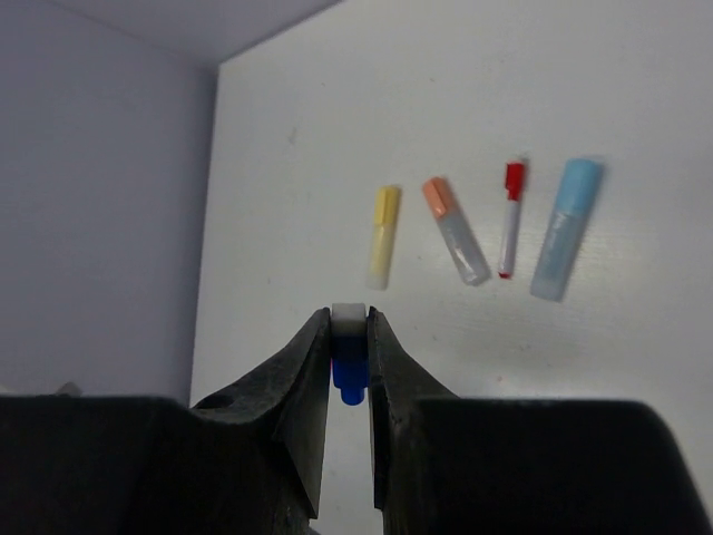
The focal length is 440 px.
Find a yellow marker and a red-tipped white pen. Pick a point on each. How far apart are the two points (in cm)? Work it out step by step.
Yellow marker: at (387, 195), depth: about 49.0 cm
Red-tipped white pen: at (516, 169), depth: about 38.9 cm
Difference in the image plane: about 11.1 cm
Depth difference = 49.0 - 38.9 = 10.1 cm
Straight-line distance = sqrt(difference in the image plane^2 + depth difference^2) = sqrt(11.1^2 + 10.1^2) = 15.0 cm
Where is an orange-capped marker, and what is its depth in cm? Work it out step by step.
Position in the image: (466, 253)
Edge pixels: (433, 179), (480, 284)
Apparent size = sqrt((480 - 433)^2 + (284 - 179)^2) = 115 px
Physical size: about 11.7 cm
Distance = focal length * physical size / apparent size = 440 * 11.7 / 115 = 44.8 cm
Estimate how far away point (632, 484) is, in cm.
3.1
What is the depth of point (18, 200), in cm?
64.6
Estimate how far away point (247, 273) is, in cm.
70.2
